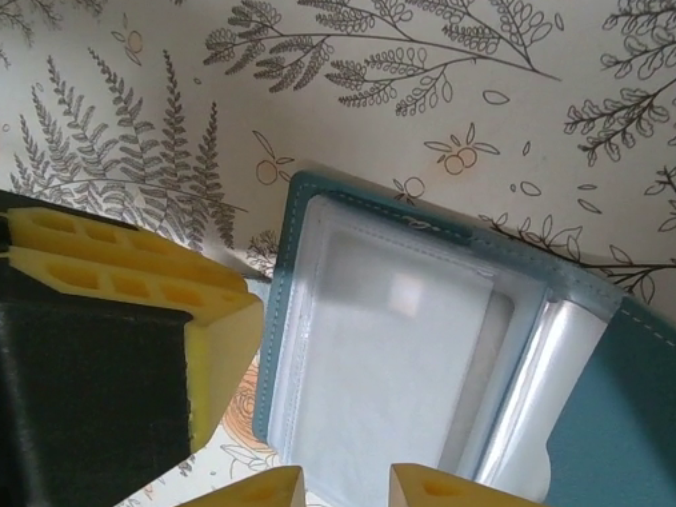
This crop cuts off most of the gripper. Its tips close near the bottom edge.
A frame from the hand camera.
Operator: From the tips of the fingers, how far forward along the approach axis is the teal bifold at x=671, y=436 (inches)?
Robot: 0.4
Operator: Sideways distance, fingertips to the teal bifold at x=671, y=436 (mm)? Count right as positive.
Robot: 65
